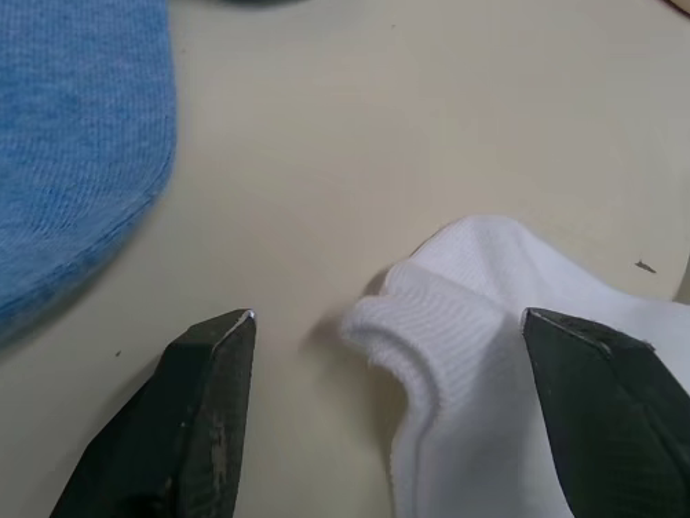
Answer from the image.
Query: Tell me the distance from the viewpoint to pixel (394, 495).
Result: 10.2 centimeters from the camera.
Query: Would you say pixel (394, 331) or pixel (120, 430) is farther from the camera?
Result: I'd go with pixel (394, 331).
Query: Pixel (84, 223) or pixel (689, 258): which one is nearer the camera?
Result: That's pixel (84, 223).
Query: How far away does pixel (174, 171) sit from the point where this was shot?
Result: Depth: 12.6 centimeters.
